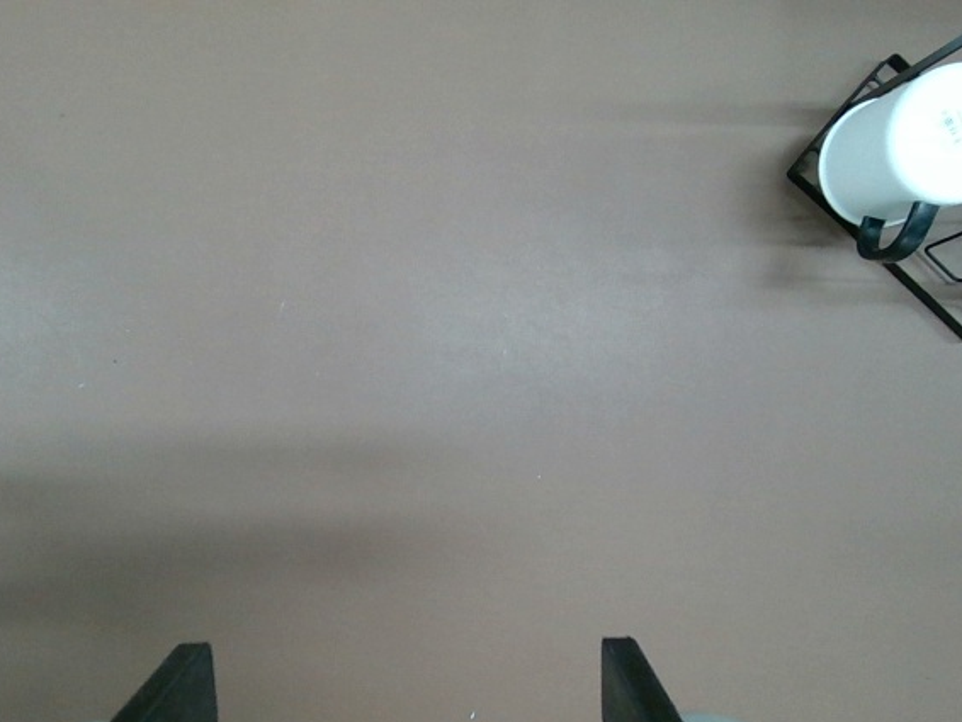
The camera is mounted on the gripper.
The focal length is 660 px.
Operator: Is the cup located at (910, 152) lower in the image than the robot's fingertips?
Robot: No
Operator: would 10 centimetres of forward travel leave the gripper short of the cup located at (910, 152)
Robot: Yes
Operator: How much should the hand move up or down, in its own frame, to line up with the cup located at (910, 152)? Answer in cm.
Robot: up by 19.3
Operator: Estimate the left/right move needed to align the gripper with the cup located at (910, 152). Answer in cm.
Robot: right by 30.1
